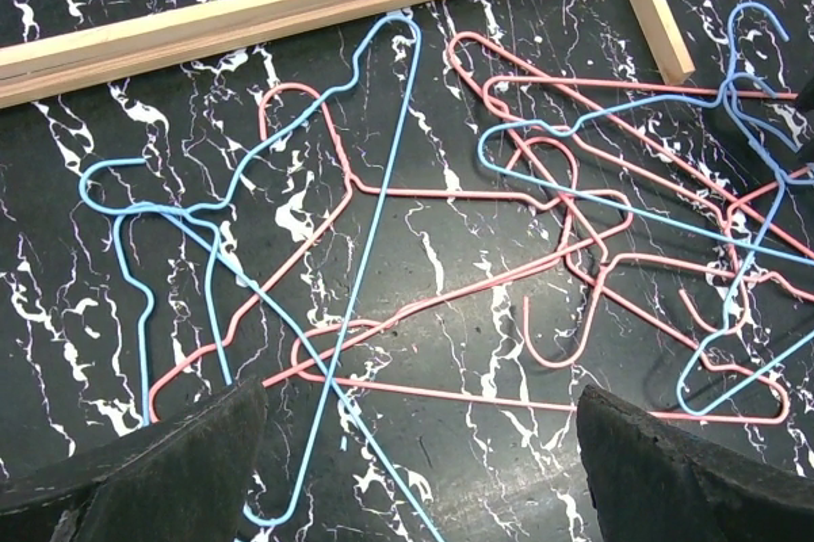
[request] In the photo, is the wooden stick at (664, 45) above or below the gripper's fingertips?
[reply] above
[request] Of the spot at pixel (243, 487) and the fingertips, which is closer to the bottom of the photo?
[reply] the spot at pixel (243, 487)
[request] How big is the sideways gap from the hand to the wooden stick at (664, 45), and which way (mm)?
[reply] 203 to the right
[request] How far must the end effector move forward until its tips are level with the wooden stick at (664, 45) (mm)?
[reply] 390
